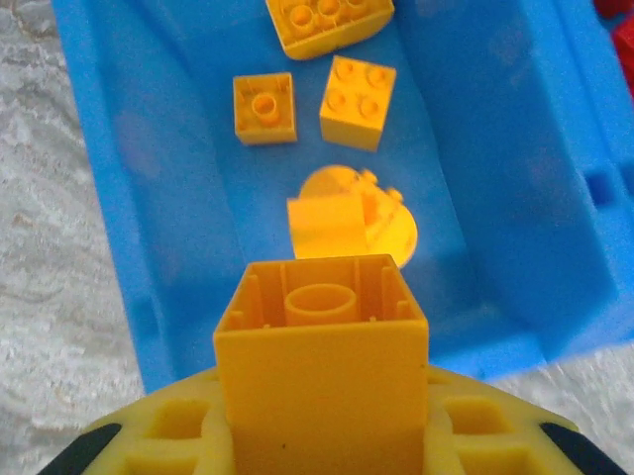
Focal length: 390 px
(1) I want the one farther from the camera, the surface at (155, 246) or the surface at (534, 383).
Solution: The surface at (534, 383).
(2) Depth to the yellow brick at (322, 361), please. A rough figure will do.
Solution: 52mm.
(3) Range to the surface at (75, 270)? A rough figure will do.
Solution: 233mm.
(4) Looking at this photo, would you say the surface at (232, 114) is nearer to the camera than the surface at (79, 100)?
Solution: No.
